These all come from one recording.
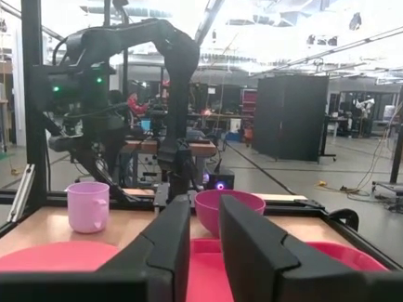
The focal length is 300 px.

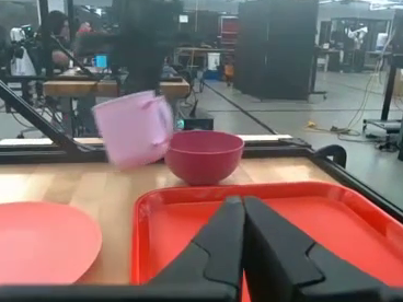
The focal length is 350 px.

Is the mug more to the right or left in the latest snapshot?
Left.
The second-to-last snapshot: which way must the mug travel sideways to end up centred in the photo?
Right.
